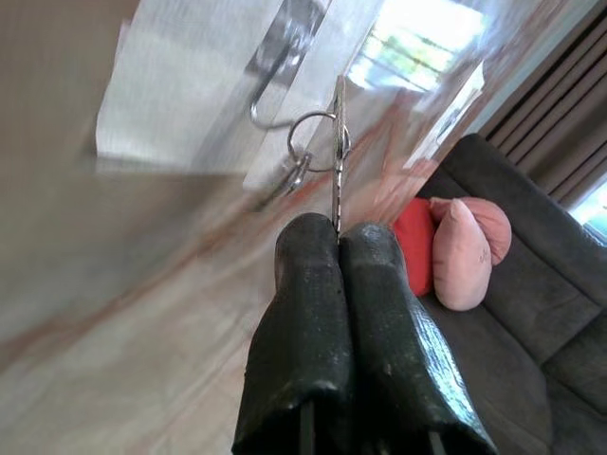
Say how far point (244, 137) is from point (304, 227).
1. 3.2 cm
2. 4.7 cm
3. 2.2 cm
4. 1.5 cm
2.
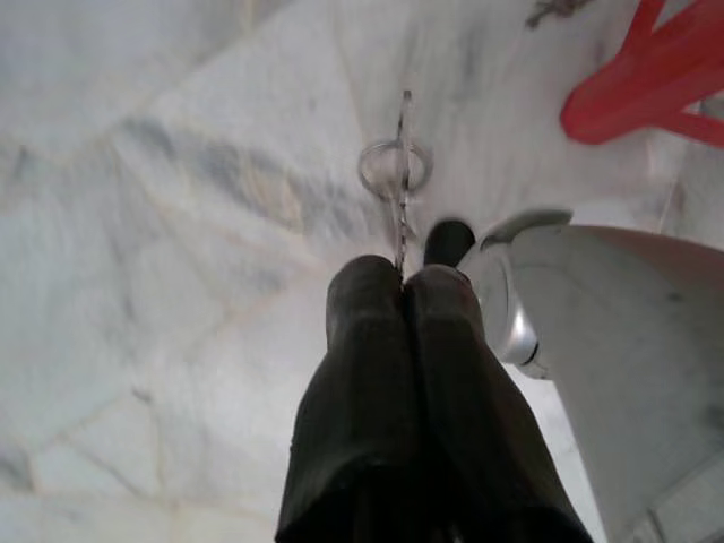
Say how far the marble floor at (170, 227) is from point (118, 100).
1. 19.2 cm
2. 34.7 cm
1.
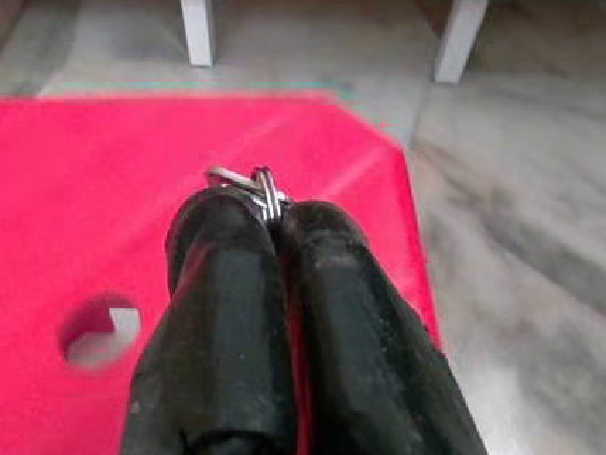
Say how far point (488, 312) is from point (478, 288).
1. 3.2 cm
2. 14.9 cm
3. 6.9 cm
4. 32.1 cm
1.
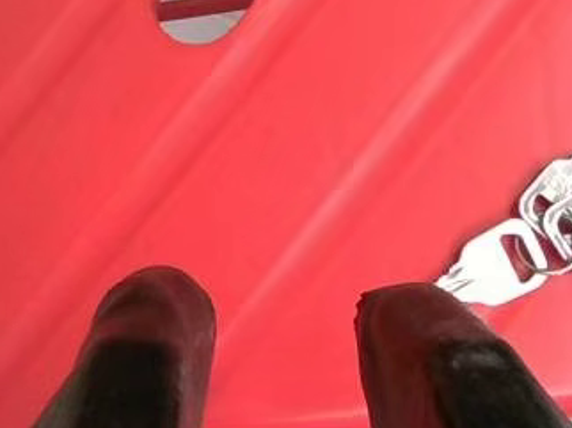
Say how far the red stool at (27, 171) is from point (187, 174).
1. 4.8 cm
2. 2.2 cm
1.
